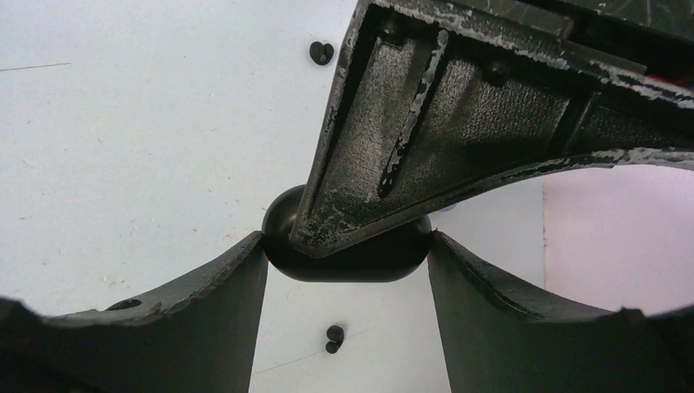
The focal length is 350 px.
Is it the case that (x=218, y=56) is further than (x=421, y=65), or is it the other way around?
(x=218, y=56)

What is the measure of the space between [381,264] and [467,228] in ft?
1.26

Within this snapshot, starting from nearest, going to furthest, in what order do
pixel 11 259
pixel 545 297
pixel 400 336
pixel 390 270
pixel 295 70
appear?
pixel 545 297
pixel 390 270
pixel 11 259
pixel 295 70
pixel 400 336

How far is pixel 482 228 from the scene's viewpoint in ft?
1.65

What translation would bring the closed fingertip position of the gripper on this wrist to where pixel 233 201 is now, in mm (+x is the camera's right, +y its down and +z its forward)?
(-103, -14, 165)

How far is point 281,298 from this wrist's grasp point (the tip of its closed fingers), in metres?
0.21

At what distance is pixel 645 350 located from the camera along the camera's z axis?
4.3cm

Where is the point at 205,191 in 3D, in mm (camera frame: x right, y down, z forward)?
(-124, -5, 302)

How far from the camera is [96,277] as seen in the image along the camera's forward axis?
258 millimetres

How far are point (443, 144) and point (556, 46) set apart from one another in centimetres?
3.4

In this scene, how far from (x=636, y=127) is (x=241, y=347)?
120 millimetres

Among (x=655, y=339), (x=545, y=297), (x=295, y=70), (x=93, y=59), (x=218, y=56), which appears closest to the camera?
(x=655, y=339)

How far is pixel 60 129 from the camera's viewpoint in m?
0.25

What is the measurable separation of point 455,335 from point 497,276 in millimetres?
26

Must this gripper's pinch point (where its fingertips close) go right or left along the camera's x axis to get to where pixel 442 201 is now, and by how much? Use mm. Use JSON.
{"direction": "right", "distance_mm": 27}

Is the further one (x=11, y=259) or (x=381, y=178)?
(x=11, y=259)

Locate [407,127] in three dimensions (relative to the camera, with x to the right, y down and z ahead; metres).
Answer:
(0.016, -0.020, 0.097)

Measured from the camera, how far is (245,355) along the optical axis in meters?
0.11

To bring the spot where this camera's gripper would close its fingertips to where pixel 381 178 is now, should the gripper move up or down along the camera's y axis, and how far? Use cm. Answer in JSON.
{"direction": "up", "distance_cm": 2.3}

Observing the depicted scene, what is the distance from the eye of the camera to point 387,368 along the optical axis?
0.40 m

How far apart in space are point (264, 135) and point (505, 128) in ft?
0.89

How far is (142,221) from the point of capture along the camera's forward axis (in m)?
0.28

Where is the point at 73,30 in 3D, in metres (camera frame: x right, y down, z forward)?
(-0.202, -0.122, 0.255)

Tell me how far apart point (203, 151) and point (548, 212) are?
566 mm

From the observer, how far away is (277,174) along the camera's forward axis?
337 mm

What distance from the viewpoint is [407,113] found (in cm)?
9.8
